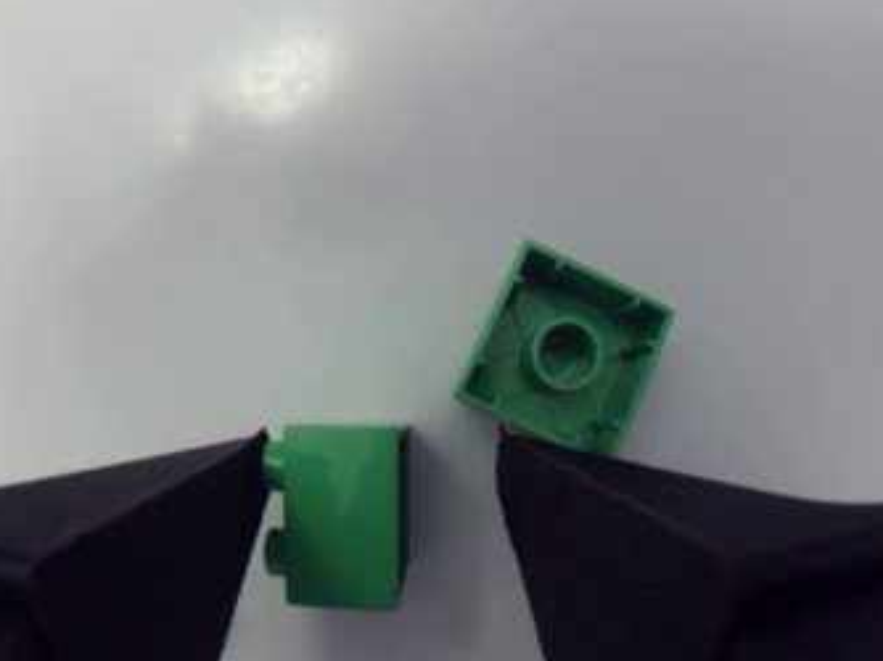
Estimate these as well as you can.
5cm of clearance, enough for the small green brick?
Yes
